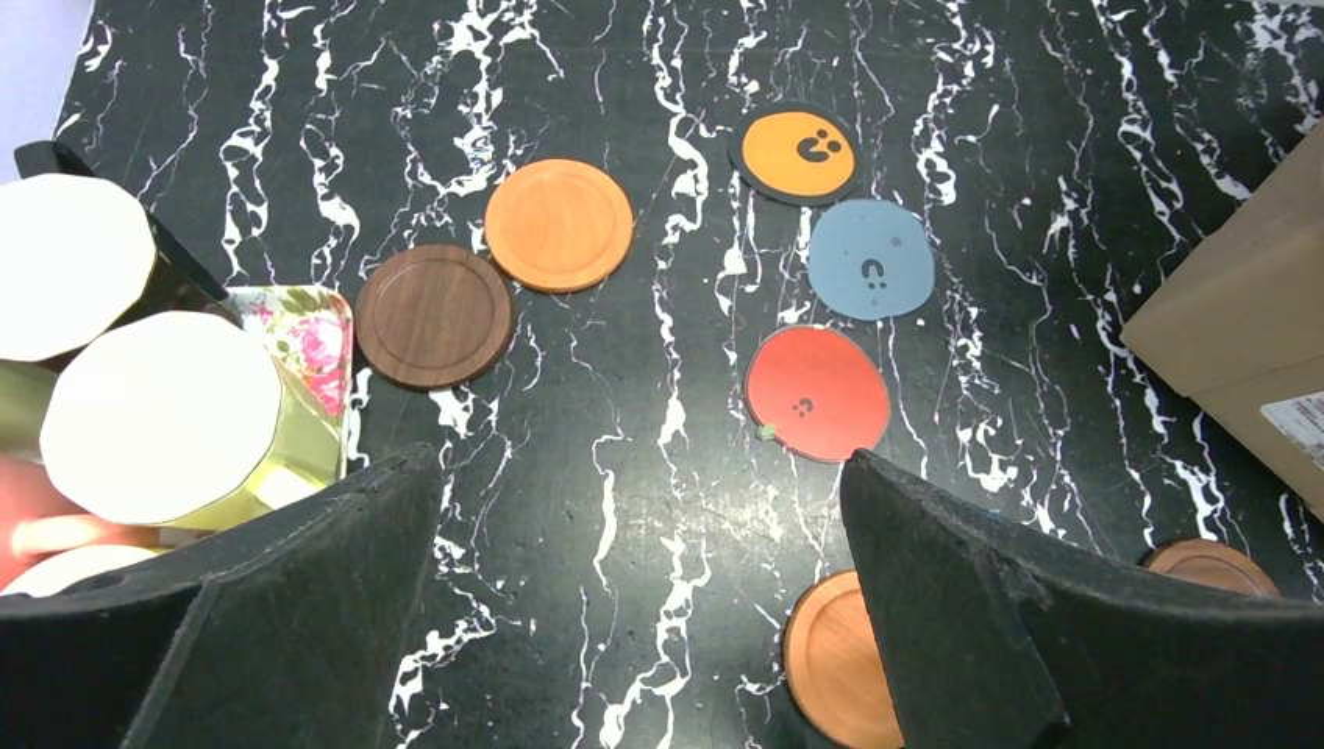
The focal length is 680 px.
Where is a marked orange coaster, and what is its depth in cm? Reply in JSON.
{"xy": [558, 206], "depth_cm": 41.7}
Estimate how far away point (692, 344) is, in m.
0.404
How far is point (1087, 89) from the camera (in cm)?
48.8
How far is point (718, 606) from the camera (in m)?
0.360
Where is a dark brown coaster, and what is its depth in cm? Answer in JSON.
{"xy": [434, 311], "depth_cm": 39.0}
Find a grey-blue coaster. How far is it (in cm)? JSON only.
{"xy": [870, 250], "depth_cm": 43.1}
